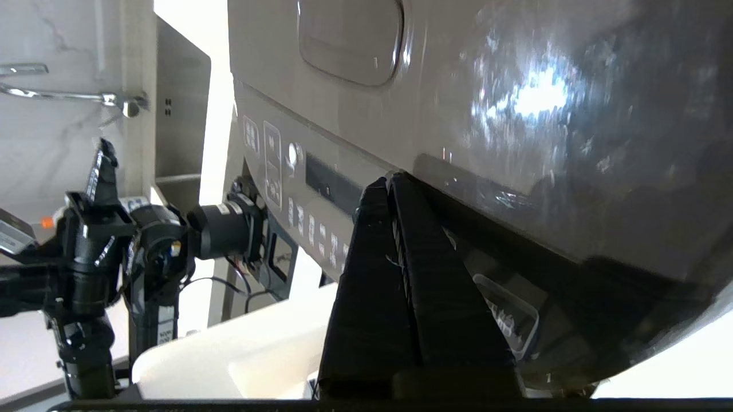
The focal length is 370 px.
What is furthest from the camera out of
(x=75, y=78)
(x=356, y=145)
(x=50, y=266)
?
(x=75, y=78)

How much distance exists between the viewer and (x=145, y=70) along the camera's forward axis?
3.541 ft

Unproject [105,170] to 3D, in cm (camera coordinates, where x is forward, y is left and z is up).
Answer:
(45.2, 32.3, 4.4)

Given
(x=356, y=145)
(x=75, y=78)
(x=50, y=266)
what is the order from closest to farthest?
(x=356, y=145) → (x=50, y=266) → (x=75, y=78)

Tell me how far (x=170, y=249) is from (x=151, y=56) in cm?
83.0

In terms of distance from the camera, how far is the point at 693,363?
0.757 ft

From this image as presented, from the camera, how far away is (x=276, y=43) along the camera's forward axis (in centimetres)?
19.5

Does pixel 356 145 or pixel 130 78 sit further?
pixel 130 78

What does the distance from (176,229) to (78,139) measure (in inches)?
32.22

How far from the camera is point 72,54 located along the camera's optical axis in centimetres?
97.6

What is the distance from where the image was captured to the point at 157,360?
0.882 ft

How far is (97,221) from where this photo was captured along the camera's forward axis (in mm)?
447

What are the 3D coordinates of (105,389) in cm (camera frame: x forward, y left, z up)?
(50.3, 36.1, -25.3)

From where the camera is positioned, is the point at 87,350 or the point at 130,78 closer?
the point at 87,350

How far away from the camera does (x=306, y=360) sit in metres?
0.32

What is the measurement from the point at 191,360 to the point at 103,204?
0.30 m

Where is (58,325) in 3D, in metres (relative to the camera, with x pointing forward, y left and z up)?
(0.463, 0.391, -0.151)

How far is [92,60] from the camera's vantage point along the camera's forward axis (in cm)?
100.3

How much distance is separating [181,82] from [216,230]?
0.80m

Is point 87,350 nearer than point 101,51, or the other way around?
point 87,350

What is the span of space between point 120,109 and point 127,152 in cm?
13.2

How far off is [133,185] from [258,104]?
118.4 cm

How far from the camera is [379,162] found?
15.1 cm
